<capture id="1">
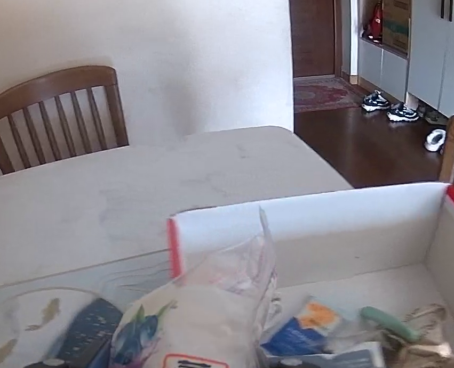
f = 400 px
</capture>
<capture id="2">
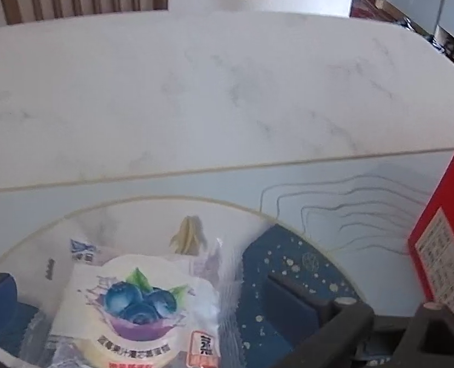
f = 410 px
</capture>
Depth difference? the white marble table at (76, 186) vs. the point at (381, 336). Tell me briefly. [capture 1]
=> Roughly 29.3cm.
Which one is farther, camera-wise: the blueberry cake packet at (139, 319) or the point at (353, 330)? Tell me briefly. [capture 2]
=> I think the blueberry cake packet at (139, 319).
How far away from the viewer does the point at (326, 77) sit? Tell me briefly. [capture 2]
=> The camera is 40.3cm from the point at (326, 77).
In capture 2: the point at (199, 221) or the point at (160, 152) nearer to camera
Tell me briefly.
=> The point at (199, 221) is closest.
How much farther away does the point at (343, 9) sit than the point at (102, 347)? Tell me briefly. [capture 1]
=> Close to 275.4cm.
